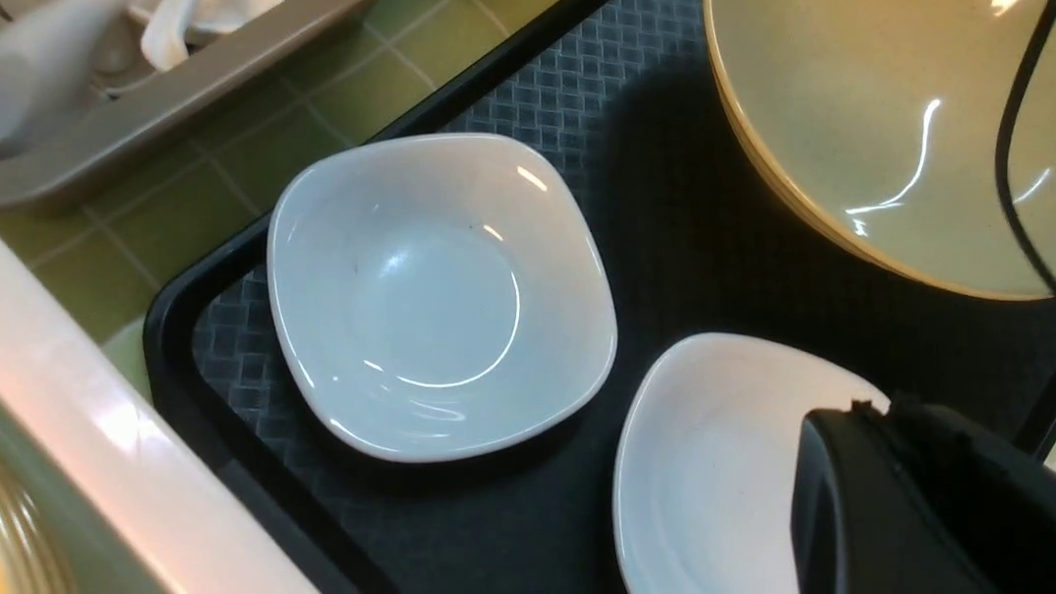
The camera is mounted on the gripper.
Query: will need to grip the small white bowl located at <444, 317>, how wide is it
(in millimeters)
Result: 127 mm
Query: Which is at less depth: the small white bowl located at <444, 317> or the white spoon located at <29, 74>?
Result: the white spoon
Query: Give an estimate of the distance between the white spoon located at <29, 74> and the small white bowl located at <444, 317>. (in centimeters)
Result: 17.0 cm
